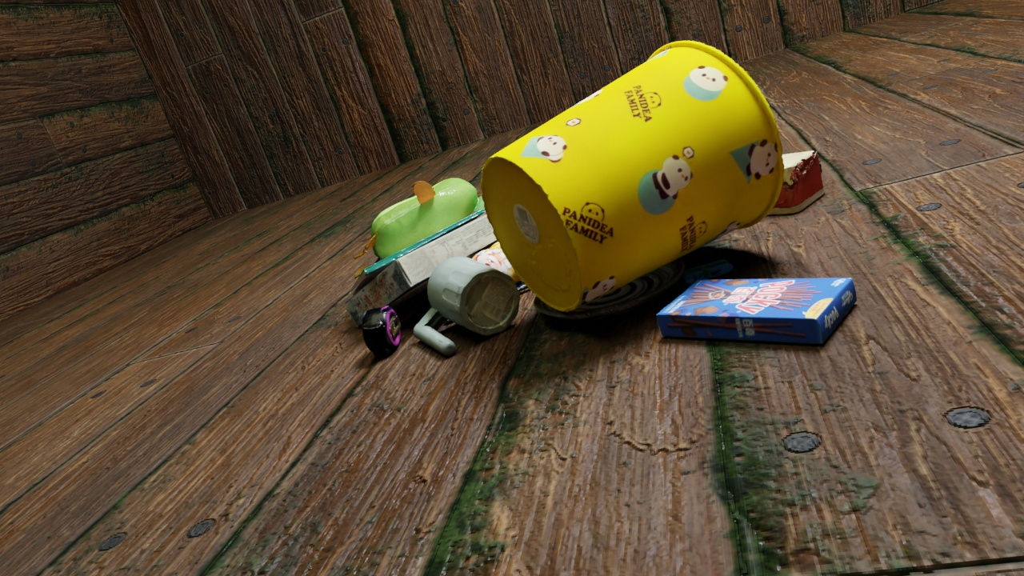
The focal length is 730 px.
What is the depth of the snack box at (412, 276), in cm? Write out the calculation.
Endpoints: (347, 310), (489, 223)
Real span ≈ 23.8 cm
Span in the image = √((489 − 347)² + (310 − 223)²) = 167 px
Distance from the camera = focal length × real span ÷ span in the image = 730 × 23.8 ÷ 167 = 104.0 cm
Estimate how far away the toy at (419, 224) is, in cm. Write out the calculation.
Endpoints: (355, 257), (476, 190)
Real span ≈ 22.1 cm
Span in the image = √((476 − 355)² + (257 − 190)²) = 138 px
Distance from the camera = focal length × real span ÷ span in the image = 730 × 22.1 ÷ 138 = 116.9 cm
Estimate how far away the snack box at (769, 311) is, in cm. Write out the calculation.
Endpoints: (659, 311), (850, 310)
Real span ≈ 17.6 cm
Span in the image = √((850 − 659)² + (311 − 310)²) = 191 px
Distance from the camera = focal length × real span ÷ span in the image = 730 × 17.6 ÷ 191 = 67.3 cm
